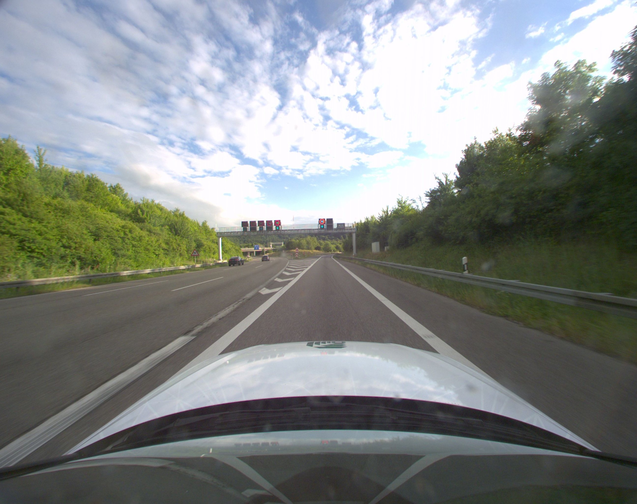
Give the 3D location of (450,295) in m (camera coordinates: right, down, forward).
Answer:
(4.36, 1.50, 8.12)

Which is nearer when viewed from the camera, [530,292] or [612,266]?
[530,292]

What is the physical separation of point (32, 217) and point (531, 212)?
32.5 m

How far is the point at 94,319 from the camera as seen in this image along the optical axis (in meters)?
5.81

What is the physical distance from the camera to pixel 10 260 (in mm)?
15513

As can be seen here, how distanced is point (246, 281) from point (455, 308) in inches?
417

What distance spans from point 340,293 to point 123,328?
20.7 feet

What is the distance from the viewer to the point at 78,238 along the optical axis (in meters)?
19.8

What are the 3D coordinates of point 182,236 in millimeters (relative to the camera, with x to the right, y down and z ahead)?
(-23796, -2319, 40402)

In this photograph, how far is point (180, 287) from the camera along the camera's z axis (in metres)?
11.7

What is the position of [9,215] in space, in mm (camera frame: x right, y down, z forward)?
(-21408, -2368, 16285)

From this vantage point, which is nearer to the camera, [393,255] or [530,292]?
[530,292]

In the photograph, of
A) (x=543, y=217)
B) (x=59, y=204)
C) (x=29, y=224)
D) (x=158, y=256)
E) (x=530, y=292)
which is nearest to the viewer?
(x=530, y=292)

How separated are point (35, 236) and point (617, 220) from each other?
3042cm

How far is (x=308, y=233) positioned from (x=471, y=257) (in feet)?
133

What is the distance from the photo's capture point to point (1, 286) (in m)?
11.3

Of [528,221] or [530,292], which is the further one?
[528,221]

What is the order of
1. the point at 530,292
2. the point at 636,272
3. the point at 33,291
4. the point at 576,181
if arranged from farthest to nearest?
the point at 33,291
the point at 576,181
the point at 636,272
the point at 530,292

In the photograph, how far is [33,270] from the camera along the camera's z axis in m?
16.0

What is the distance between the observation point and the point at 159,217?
40.0m

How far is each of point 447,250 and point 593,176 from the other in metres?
10.9

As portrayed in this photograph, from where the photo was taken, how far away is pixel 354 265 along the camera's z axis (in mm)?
29033

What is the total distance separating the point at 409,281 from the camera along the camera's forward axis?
1198 cm
